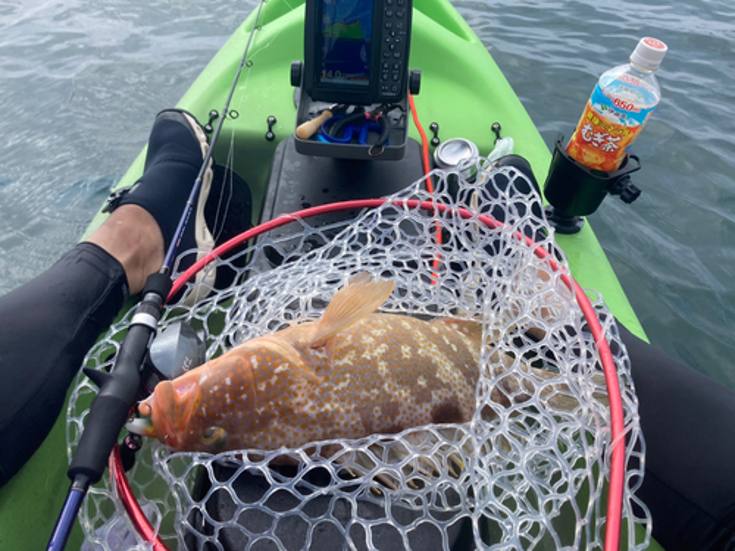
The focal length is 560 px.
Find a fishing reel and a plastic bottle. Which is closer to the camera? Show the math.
Fishing reel: at (165, 368), depth ≈ 45.0 cm
Plastic bottle: at (618, 109), depth ≈ 59.2 cm
Depths: 45.0 < 59.2
Closer to the camera: fishing reel
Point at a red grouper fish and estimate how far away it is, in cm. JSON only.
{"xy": [327, 379], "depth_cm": 43.4}
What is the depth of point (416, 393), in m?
0.441
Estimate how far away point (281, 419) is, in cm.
42.3
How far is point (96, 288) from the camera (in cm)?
58.9
